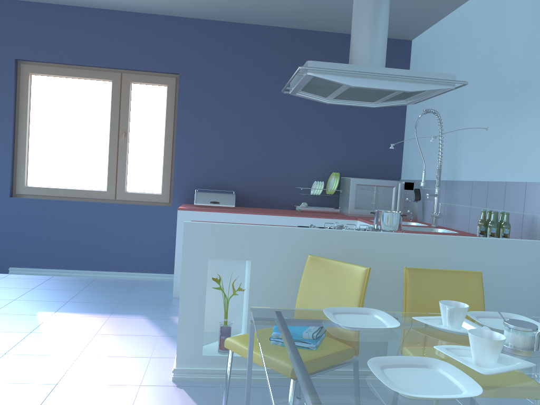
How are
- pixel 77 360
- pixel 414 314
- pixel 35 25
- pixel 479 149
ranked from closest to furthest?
1. pixel 414 314
2. pixel 77 360
3. pixel 479 149
4. pixel 35 25

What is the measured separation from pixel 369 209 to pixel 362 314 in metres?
2.78

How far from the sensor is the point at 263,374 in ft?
7.82

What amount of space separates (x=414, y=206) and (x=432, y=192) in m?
0.23

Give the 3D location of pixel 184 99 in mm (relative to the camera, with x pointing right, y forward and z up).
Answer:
(-811, 4428, 971)

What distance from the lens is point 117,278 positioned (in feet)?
14.6

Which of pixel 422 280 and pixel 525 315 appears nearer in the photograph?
pixel 422 280

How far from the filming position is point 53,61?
4.29m

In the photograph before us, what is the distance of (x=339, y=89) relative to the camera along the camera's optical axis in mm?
2620

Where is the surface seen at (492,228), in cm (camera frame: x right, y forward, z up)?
(127, 266, -15)

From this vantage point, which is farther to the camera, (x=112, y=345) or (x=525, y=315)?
(x=112, y=345)

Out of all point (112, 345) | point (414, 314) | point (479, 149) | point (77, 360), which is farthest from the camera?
point (479, 149)

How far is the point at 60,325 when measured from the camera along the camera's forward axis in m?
3.05

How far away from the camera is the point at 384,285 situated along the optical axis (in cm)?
244

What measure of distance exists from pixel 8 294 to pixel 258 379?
2.38m

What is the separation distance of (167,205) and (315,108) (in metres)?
1.72

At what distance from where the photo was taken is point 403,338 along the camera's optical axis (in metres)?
1.40

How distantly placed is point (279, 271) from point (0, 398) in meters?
1.37

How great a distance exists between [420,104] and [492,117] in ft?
4.01

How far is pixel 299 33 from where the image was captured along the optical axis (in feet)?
14.8

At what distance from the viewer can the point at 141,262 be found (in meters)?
4.47

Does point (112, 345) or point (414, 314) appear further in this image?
point (112, 345)

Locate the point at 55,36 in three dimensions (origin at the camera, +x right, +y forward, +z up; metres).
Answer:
(-1.96, 4.27, 1.52)
